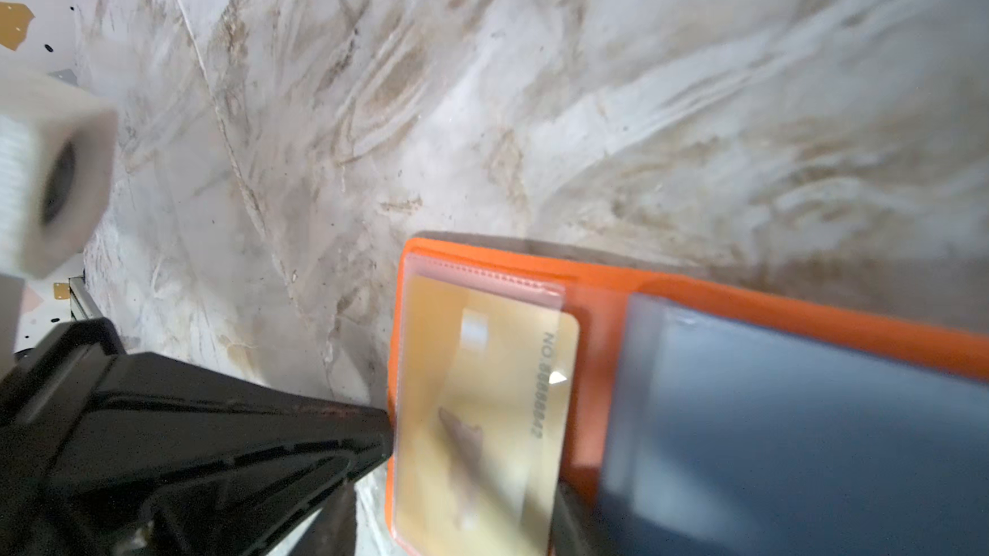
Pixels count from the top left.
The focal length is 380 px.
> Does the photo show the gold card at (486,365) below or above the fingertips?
The gold card at (486,365) appears above the fingertips in the photo.
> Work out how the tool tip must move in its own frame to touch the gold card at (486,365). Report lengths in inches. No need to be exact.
Move the gripper 0 inches right, 1 inch up and 1 inch forward.
